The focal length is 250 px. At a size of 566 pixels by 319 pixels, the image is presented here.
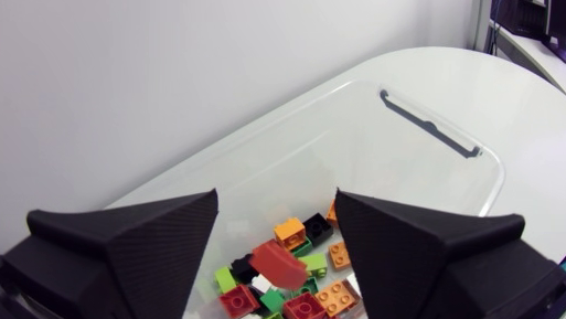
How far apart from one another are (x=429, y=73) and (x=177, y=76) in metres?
0.60

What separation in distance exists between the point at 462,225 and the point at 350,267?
263 millimetres

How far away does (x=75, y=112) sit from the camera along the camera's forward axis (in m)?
0.30

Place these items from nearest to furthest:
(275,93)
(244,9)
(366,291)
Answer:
(366,291) < (244,9) < (275,93)

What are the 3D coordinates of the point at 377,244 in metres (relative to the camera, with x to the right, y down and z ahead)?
(0.030, 0.027, 0.072)

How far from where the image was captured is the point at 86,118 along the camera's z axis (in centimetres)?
31.8

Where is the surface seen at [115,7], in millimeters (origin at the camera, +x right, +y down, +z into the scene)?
(-246, -215, 253)

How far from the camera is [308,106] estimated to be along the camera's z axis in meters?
0.23

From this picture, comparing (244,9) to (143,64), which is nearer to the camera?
(143,64)

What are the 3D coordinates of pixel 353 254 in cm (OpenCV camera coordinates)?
(2.7, 3.7, 8.9)

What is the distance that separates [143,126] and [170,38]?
0.534 ft

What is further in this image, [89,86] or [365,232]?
[89,86]

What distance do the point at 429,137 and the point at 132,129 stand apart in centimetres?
44.4

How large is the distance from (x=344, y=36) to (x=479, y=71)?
1.402 ft

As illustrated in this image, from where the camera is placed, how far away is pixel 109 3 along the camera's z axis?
0.24 m

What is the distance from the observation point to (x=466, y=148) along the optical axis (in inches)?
7.06

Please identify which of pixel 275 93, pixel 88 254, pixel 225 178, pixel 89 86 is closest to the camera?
pixel 88 254

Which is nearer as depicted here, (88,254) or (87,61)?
(88,254)

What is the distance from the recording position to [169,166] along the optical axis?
470 millimetres

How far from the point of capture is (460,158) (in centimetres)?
18.8

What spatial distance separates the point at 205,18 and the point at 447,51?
0.73 m

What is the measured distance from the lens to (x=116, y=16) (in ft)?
0.86

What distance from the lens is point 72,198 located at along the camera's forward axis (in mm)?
364
